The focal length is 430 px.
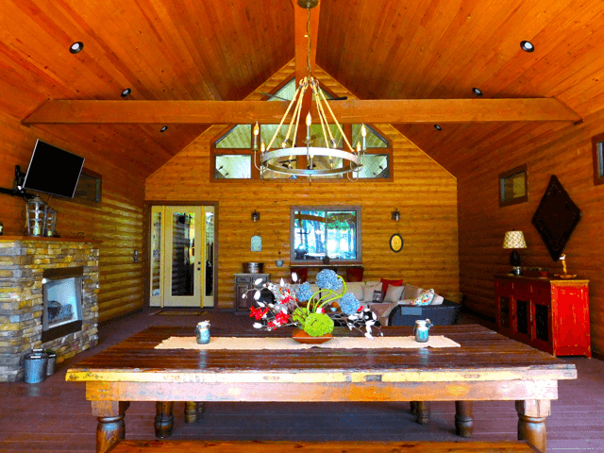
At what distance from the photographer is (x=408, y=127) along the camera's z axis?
8523 millimetres

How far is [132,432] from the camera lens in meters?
2.98

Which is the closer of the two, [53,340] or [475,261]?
[53,340]

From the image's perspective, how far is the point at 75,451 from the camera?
271 centimetres

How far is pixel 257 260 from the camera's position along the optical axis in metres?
8.95

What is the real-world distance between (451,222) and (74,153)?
7154 millimetres

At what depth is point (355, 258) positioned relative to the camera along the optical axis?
9008 millimetres

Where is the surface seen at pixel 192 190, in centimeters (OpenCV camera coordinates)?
(-228, -76, 897)

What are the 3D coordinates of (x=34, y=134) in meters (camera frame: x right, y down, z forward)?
(-3.34, -1.15, 5.34)

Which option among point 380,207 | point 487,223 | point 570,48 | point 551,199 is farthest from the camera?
point 380,207

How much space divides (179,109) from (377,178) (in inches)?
189

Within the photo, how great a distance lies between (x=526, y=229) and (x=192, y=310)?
20.9 ft

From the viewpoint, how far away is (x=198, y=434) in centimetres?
291

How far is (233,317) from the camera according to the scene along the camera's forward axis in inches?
320

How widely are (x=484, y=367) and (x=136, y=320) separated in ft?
22.9

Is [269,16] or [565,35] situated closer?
[565,35]

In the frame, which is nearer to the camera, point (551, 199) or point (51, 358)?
point (51, 358)

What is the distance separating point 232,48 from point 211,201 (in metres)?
3.32

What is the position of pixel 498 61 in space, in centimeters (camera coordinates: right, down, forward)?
(225, -189, 490)

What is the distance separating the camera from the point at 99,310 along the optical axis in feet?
22.9

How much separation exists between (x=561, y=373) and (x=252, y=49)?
6668mm

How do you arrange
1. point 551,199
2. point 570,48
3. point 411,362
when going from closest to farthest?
point 411,362 → point 570,48 → point 551,199

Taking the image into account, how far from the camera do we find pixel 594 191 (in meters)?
4.85
